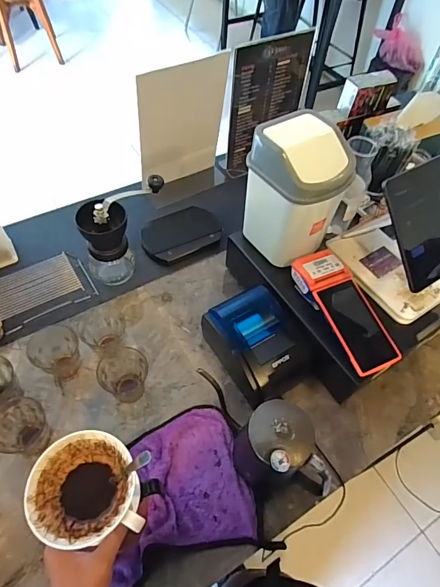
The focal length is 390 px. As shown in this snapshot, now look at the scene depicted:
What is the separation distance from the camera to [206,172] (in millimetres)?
1016

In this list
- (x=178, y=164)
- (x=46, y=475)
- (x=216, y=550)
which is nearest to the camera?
(x=46, y=475)

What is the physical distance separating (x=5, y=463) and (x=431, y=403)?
71.4 centimetres

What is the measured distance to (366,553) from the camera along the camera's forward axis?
4.252 feet

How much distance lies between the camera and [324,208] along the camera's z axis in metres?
0.617

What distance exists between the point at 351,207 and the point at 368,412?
36.5 centimetres

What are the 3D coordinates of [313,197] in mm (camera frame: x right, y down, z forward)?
(139, -144, 577)

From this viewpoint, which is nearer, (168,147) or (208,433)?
(208,433)

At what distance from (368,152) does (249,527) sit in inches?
23.97

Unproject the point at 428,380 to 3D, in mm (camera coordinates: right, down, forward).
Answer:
(384, 160, 711)

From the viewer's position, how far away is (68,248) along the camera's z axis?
900 millimetres

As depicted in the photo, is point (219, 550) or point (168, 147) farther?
point (168, 147)

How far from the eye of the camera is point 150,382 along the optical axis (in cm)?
67.7

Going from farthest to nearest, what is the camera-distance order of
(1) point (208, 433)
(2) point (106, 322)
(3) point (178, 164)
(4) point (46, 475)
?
1. (3) point (178, 164)
2. (2) point (106, 322)
3. (1) point (208, 433)
4. (4) point (46, 475)

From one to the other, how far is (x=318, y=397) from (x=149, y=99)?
642 mm

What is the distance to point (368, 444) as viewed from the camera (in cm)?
63.7

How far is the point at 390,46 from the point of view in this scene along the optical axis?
2322mm

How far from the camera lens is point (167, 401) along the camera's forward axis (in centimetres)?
66.1

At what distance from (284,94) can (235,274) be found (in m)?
0.475

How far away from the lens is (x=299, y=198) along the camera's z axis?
1.886 ft

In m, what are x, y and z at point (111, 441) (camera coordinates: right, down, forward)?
(-0.127, 0.173, 0.450)

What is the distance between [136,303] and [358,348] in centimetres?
45.1
